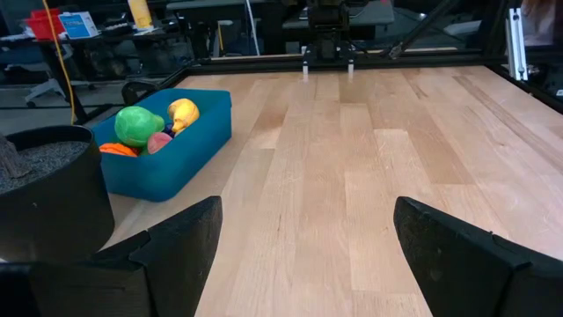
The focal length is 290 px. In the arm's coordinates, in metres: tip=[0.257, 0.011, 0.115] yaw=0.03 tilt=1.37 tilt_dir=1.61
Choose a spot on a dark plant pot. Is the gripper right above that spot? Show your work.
Dark plant pot: at (57, 224)
Going straight down, the gripper lands: below the image
Gap right in the image: about -0.212 m
Gap up in the image: about 0.096 m
Image right, in the arm's axes = (cos(yaw), sin(yaw)) = (cos(0.03), sin(0.03)) = (1.000, 0.030)
Image up, in the arm's axes = (-sin(yaw), cos(yaw)) = (-0.030, 1.000)
Move = gap right * image right + gap up * image up = -0.212 * (1.000, 0.030) + 0.096 * (-0.030, 1.000) = (-0.215, 0.090) m
Target = tip + move = (0.257, 0.011) + (-0.215, 0.090) = (0.042, 0.101) m
Distance to move = sqrt((-0.215)^2 + 0.090^2) = 0.233 m
Lined up (within 0.02 m)? 0.233 >= 0.02, so no
